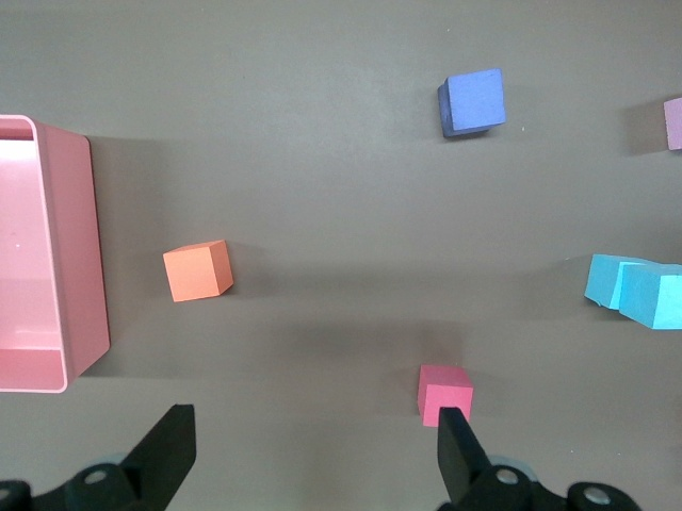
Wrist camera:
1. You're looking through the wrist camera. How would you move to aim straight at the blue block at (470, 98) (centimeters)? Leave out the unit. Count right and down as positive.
15.0, -21.5
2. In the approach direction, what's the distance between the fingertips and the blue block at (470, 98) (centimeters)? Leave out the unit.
31.2
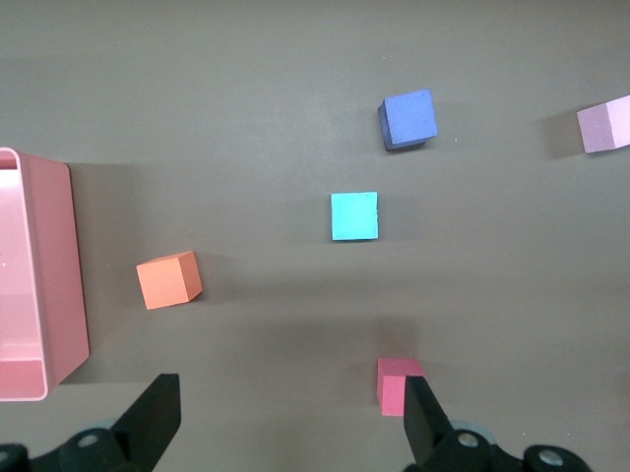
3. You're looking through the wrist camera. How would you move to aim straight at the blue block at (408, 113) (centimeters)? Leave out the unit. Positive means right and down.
12.2, -19.3
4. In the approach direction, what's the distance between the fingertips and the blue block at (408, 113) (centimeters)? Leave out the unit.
33.1
